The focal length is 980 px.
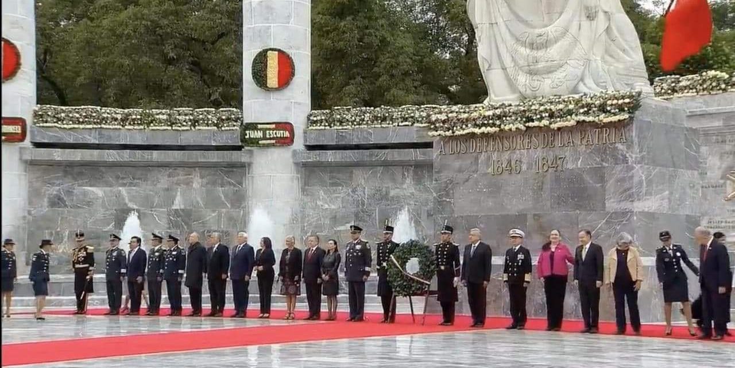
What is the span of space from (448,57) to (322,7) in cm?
572

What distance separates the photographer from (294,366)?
322 inches

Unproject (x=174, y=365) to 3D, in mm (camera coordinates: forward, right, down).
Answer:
(8328, -1635, 1542)

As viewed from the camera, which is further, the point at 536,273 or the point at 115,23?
the point at 115,23

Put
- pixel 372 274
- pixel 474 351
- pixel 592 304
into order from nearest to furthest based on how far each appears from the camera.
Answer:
pixel 474 351, pixel 592 304, pixel 372 274

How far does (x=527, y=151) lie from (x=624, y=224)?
2091 mm

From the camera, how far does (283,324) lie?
591 inches

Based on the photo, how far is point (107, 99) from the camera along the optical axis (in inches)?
1348

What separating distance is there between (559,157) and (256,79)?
33.3 ft

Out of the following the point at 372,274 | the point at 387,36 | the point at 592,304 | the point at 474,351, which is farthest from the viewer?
the point at 387,36

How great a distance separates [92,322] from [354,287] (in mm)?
4209

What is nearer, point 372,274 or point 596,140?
point 596,140

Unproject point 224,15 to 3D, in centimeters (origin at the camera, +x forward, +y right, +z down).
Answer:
(3369, -490, -576)

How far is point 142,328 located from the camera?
46.6 ft

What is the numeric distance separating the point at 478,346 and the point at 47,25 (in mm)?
29727

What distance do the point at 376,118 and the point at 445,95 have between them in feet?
42.4

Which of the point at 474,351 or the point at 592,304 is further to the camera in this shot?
the point at 592,304

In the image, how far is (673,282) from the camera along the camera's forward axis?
12.5 meters

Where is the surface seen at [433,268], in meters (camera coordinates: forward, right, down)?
(14.94, 1.00, 1.28)

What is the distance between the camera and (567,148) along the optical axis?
1521cm

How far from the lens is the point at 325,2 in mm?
32875

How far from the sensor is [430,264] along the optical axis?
49.1 feet

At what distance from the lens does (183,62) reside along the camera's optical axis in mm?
33625
